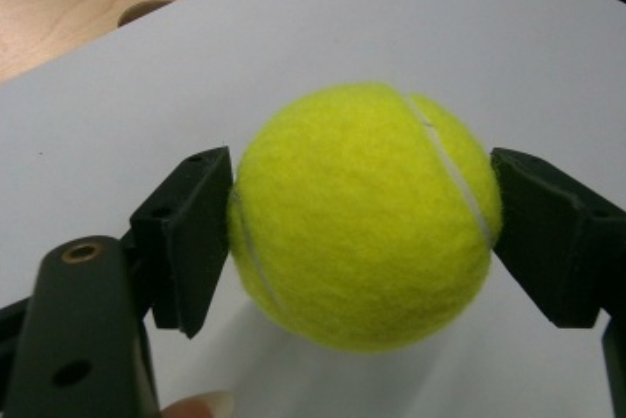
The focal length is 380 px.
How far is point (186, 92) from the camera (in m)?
0.190
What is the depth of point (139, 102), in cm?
18.4
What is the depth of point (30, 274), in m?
0.140
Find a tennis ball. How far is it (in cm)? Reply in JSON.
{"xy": [363, 201], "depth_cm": 7.7}
